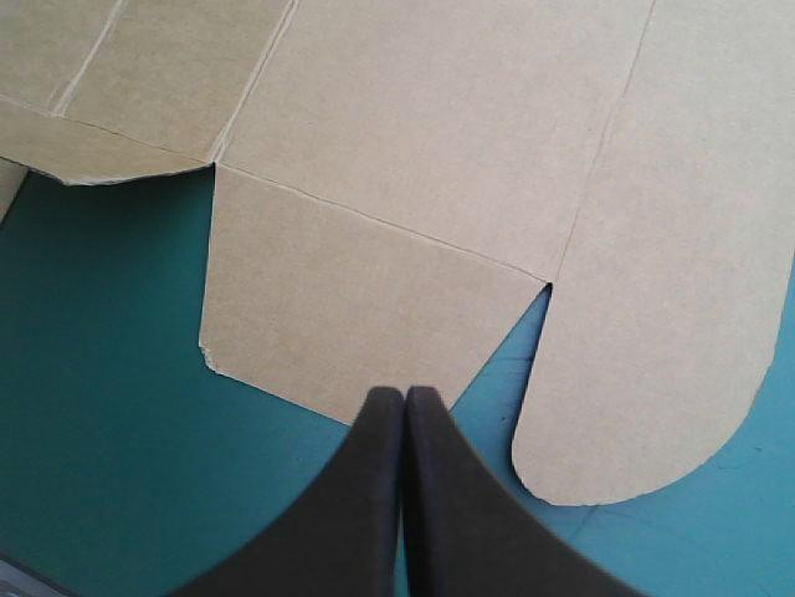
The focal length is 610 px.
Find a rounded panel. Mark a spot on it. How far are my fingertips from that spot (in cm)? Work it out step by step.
Where the fingertips would meet: at (403, 431), depth ≈ 12.2 cm
Rounded panel: at (671, 311), depth ≈ 28.9 cm
Forward = object depth - fingertip depth = 28.9 - 12.2 = 16.7 cm
Right of the fingertips ≈ 12.7 cm
Down from the fingertips ≈ -1.3 cm
Total distance = sqrt(forward^2 + right^2 + down^2) = sqrt(16.7^2 + 12.7^2 + (-1.3)^2) = 21.0 cm
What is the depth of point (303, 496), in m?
0.08
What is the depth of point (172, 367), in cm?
30.3
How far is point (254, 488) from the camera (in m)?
0.29
